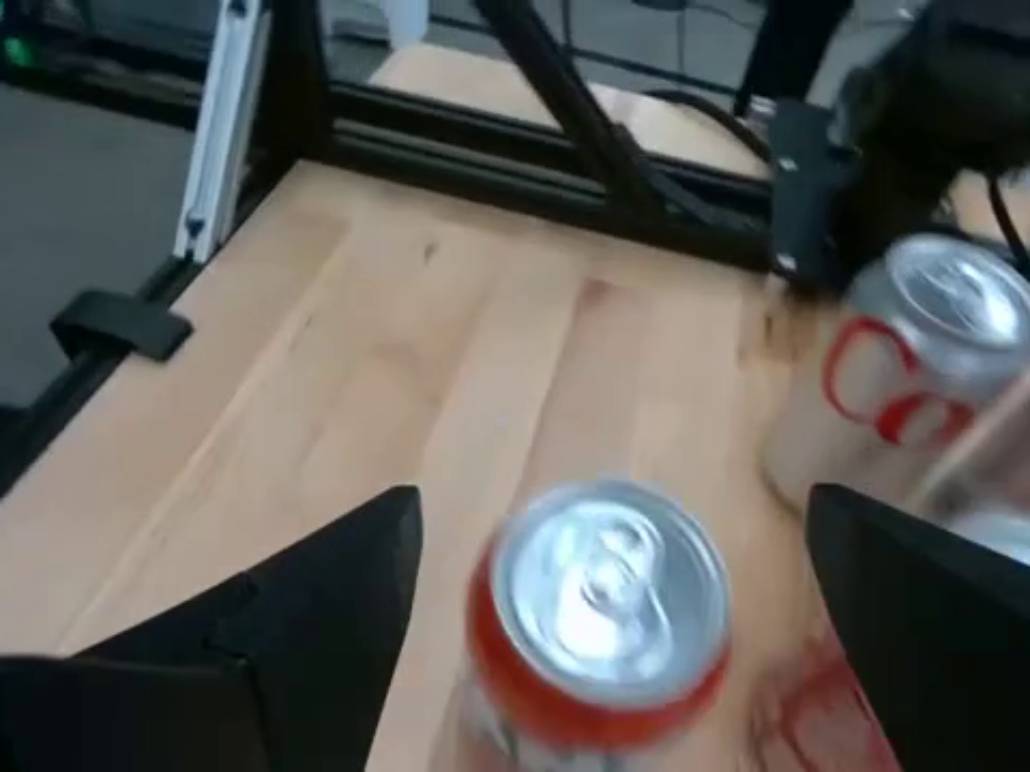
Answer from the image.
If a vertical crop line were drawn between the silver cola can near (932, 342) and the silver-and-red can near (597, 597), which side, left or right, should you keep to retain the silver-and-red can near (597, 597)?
left

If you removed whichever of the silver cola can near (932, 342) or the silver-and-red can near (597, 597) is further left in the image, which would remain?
the silver cola can

